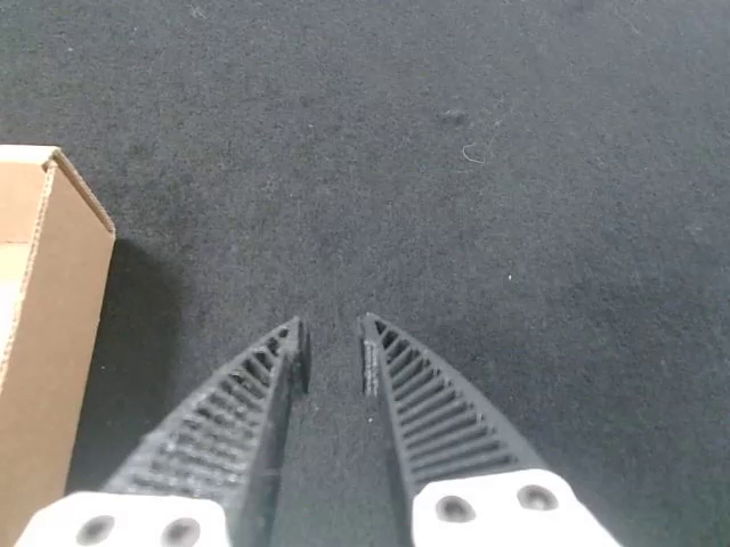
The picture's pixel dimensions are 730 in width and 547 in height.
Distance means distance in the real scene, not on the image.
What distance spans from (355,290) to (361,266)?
0.010m

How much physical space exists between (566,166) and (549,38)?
0.078 metres

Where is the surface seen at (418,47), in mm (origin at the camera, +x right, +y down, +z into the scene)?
(29, -106, 249)

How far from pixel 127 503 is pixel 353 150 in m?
0.170

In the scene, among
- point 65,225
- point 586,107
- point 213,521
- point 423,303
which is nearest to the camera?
point 213,521

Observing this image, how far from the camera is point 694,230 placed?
0.208 metres

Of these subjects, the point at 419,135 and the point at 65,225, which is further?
the point at 419,135

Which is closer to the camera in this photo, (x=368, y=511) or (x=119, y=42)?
(x=368, y=511)

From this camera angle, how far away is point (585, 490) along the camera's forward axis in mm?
164

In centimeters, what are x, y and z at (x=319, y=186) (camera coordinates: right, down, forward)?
(-1.5, -3.3, 21.1)

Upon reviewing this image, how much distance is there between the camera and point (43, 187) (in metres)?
0.161

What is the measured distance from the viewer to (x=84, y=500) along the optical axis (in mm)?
77

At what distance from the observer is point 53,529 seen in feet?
0.237

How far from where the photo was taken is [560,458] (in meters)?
0.168

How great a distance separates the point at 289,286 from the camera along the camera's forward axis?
0.627 feet

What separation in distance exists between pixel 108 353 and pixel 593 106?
22.6 cm

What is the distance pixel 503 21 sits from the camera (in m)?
0.259

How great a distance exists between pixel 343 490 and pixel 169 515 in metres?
0.096

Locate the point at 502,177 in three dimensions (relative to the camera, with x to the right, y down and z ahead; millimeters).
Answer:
(61, -38, 217)

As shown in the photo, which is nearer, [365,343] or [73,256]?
[365,343]

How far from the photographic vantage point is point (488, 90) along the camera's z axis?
23.8 cm

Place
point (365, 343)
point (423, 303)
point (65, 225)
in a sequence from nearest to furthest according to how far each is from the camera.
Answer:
point (365, 343) < point (65, 225) < point (423, 303)

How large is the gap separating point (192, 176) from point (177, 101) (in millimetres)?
41
